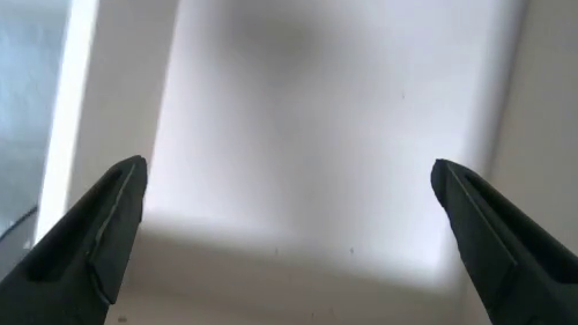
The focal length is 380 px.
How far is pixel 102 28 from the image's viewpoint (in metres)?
0.235

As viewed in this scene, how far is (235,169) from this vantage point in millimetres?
363

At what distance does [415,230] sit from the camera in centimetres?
36.0

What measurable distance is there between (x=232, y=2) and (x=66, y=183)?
22.5 centimetres

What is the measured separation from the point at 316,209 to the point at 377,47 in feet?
0.524

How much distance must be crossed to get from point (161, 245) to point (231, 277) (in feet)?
0.252

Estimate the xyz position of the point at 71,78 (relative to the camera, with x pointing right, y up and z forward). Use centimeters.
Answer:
(-13.3, 5.2, 22.3)

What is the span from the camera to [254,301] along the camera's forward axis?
14.43 inches

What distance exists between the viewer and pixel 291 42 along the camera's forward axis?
35.7 cm

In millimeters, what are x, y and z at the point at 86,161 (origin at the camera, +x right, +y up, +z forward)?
(-135, 1, 241)

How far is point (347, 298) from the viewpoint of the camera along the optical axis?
0.365 metres

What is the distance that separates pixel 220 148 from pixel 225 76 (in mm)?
68

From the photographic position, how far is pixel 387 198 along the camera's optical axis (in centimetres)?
35.9

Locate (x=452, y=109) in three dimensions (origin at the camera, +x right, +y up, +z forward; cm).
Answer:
(14.7, 4.8, 35.4)

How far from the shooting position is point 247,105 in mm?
360

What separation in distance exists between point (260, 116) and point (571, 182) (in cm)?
24.0

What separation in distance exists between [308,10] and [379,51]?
76 mm

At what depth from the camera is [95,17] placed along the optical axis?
22.7 cm
